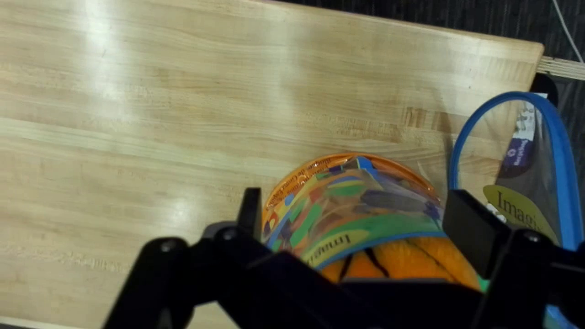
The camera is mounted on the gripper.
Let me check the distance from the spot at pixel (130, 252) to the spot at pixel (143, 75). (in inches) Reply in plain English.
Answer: Going straight from the spot at pixel (130, 252) to the spot at pixel (143, 75) covers 11.1 in.
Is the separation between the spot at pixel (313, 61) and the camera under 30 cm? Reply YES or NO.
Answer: NO
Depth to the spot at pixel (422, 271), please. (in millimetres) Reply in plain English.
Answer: From where the picture was taken, the spot at pixel (422, 271) is about 193 mm away.
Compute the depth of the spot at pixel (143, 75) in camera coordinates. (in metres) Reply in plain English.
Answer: Seen from the camera, the spot at pixel (143, 75) lies at a depth of 0.447 m.
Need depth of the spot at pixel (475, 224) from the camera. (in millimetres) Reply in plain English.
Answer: Along the camera's viewing axis, the spot at pixel (475, 224) is 133 mm out.
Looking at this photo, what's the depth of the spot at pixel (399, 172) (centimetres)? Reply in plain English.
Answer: The range from the camera to the spot at pixel (399, 172) is 44.9 cm.
